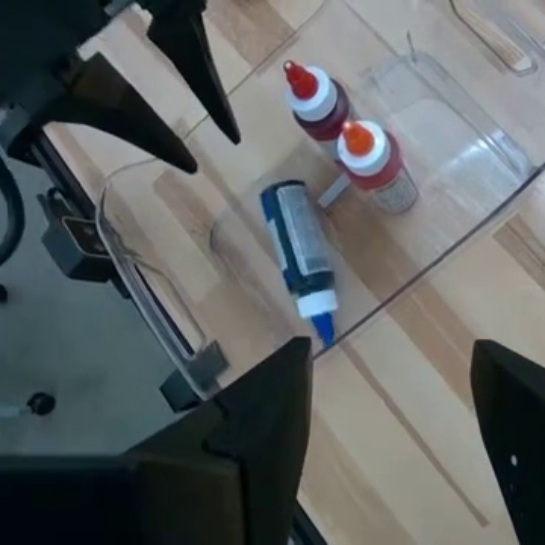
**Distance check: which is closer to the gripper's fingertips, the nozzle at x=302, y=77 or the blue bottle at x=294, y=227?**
the nozzle

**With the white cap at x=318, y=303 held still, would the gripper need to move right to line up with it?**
no

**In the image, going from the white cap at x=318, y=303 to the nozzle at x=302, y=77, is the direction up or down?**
up

